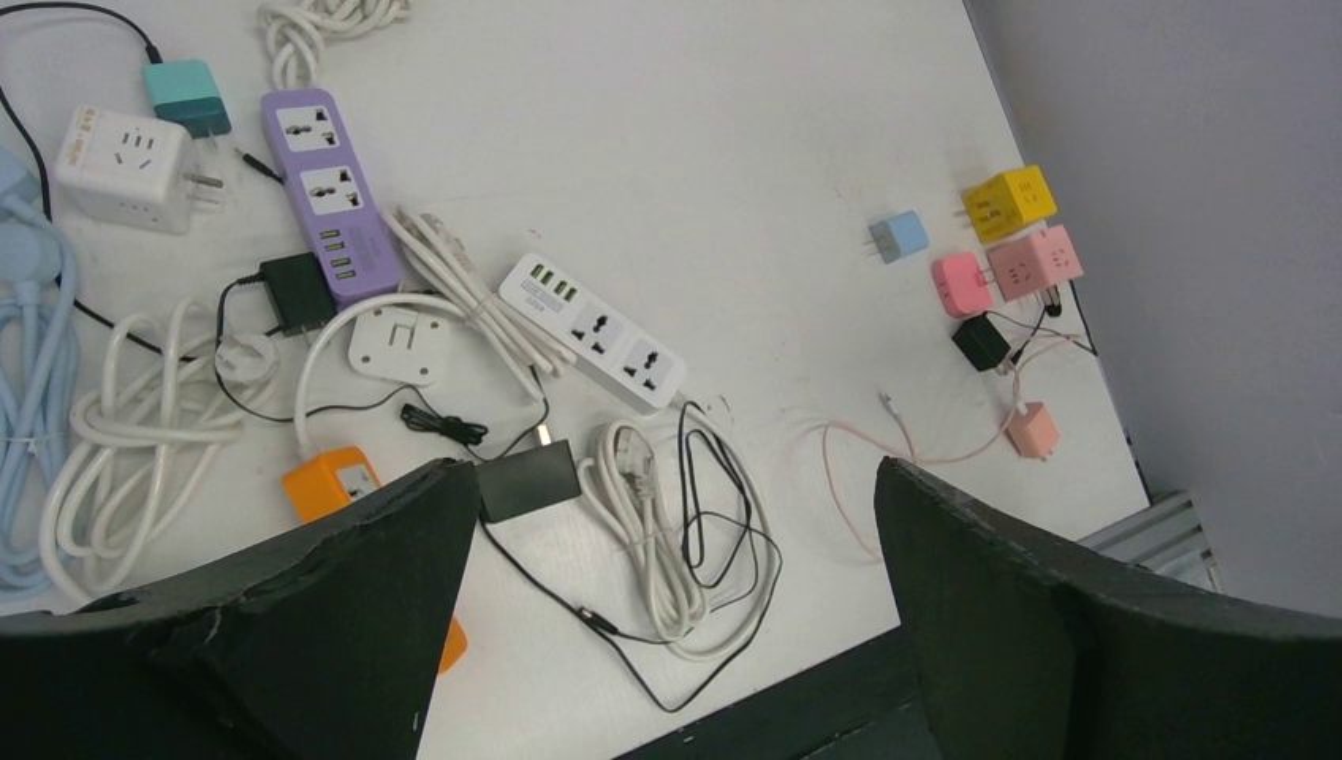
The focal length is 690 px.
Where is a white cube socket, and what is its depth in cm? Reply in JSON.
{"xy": [124, 159], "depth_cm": 41.6}
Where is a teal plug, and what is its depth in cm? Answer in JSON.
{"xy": [187, 95], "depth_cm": 46.5}
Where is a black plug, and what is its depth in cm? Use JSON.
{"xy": [295, 292], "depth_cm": 45.5}
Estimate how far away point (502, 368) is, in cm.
52.7
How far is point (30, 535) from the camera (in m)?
0.381
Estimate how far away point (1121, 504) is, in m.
0.745
